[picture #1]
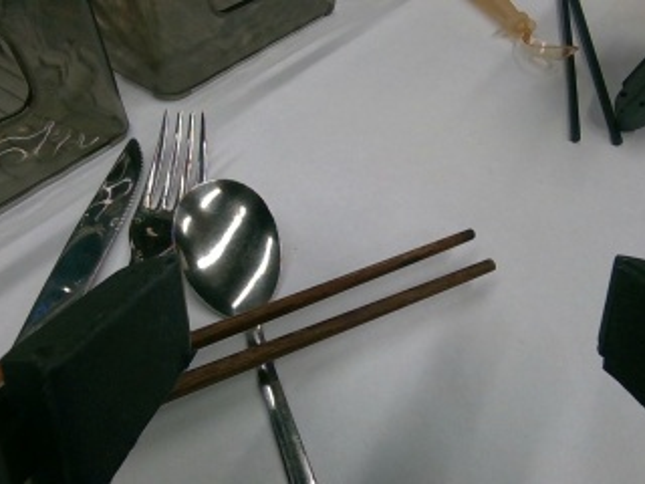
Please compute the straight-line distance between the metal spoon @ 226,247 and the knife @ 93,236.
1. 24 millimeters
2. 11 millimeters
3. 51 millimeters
3
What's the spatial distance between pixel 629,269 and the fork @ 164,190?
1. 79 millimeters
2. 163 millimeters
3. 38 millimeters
2
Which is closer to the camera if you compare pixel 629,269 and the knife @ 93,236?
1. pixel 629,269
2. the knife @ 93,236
1
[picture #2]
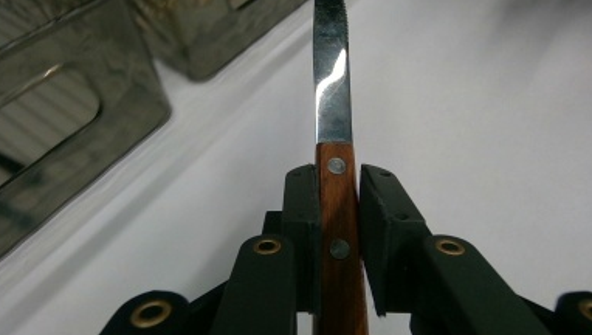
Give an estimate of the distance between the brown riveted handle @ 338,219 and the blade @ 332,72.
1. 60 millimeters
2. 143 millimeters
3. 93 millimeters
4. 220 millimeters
1
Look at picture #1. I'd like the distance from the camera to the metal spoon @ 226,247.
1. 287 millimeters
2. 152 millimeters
2
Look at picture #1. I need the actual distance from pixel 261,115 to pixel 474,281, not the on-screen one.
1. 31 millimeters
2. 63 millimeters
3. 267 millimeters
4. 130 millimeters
4
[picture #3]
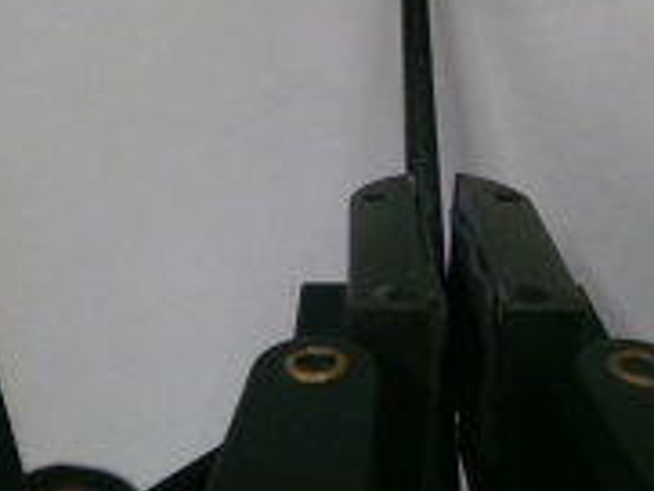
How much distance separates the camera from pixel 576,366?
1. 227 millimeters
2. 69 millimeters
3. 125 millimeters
2
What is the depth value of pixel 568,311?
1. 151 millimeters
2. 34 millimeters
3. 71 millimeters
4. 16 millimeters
3
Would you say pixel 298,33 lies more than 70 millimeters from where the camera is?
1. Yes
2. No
1
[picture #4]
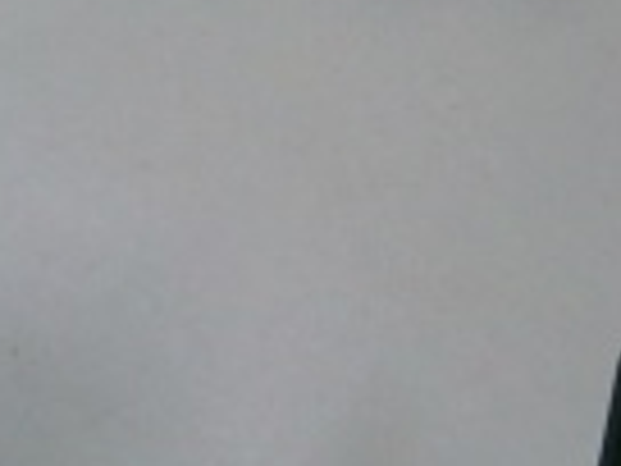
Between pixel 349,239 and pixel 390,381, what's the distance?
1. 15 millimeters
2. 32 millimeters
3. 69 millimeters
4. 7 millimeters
2
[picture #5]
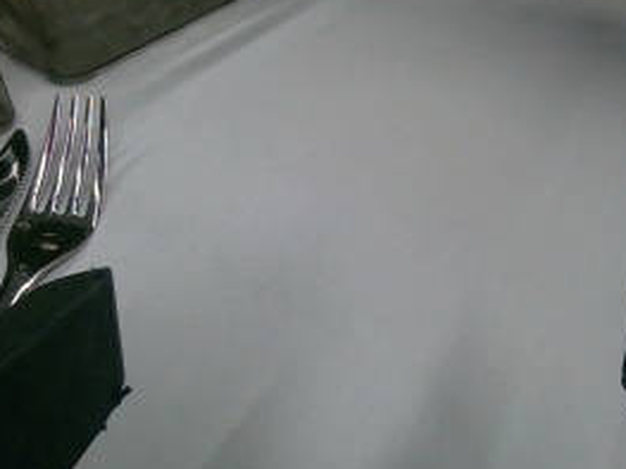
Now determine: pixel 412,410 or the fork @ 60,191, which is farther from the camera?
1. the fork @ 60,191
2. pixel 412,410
1
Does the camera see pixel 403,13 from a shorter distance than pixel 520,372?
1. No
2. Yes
1
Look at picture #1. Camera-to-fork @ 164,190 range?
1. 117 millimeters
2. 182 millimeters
2
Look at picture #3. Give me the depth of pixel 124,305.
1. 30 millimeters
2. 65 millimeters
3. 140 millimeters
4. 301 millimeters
3
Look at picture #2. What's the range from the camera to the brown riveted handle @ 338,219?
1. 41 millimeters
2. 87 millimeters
2
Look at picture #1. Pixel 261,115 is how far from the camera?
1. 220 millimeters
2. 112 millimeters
1
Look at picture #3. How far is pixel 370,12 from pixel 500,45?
27 millimeters
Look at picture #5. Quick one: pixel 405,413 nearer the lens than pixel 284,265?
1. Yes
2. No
1
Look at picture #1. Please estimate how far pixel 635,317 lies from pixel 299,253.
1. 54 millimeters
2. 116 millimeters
2
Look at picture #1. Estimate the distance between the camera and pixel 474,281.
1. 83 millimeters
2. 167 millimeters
2
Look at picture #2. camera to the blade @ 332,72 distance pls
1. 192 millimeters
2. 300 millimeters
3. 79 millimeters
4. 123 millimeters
4
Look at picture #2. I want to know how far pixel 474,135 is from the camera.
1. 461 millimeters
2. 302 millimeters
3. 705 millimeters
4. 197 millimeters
4
